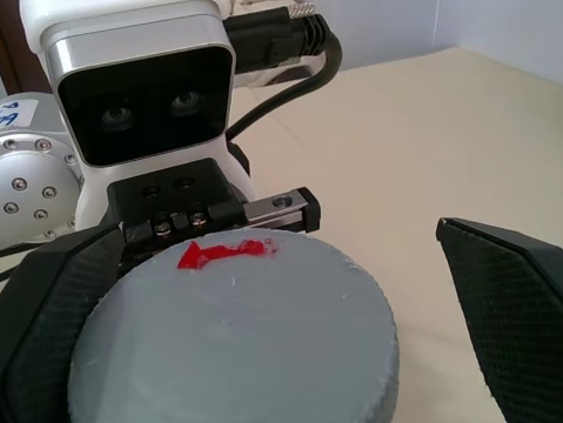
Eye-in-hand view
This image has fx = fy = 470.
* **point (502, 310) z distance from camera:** 8.1 centimeters
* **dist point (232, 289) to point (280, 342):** 1.3 centimeters
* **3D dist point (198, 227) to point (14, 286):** 6.7 centimeters
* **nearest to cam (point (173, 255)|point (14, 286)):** point (14, 286)
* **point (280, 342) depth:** 6.8 centimeters
